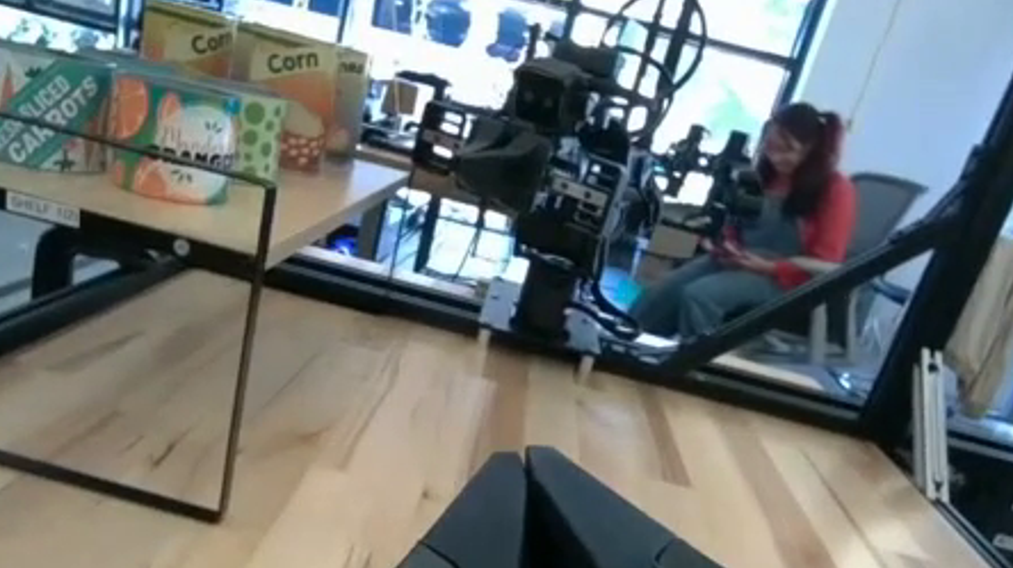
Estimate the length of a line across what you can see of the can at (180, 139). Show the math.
Real size ~ 6.6 cm
Opposite edges: (109, 128), (235, 148)
Size in the image = sqrt((235 - 109)**2 + (148 - 128)**2) = 128 px
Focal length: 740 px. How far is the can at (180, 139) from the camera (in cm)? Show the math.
Distance from the camera = focal length * real size / size in the image = 740 * 6.6 / 128 = 38.2 cm
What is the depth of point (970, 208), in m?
0.689
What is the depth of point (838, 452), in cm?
72.4
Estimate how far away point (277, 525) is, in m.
0.404
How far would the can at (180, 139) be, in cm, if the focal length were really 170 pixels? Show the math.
Distance from the camera = focal length * real size / size in the image = 170 * 6.6 / 128 = 8.8 cm
